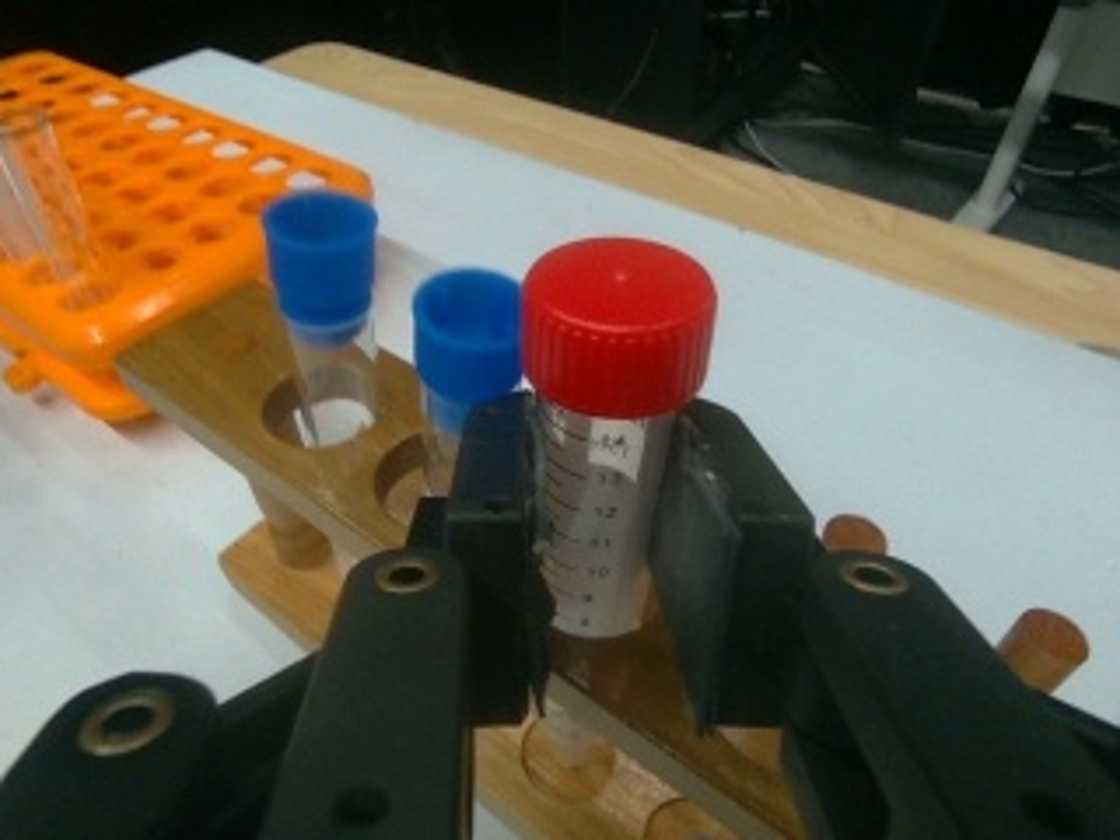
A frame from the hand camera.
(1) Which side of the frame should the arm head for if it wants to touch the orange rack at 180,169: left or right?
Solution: left
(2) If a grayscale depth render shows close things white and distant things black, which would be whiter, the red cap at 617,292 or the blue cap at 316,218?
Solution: the red cap
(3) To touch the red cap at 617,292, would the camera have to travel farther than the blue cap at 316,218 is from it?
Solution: no
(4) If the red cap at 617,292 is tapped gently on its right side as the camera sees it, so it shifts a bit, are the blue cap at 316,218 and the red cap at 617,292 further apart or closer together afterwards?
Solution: closer together
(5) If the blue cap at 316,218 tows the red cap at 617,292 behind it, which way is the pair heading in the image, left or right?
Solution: left
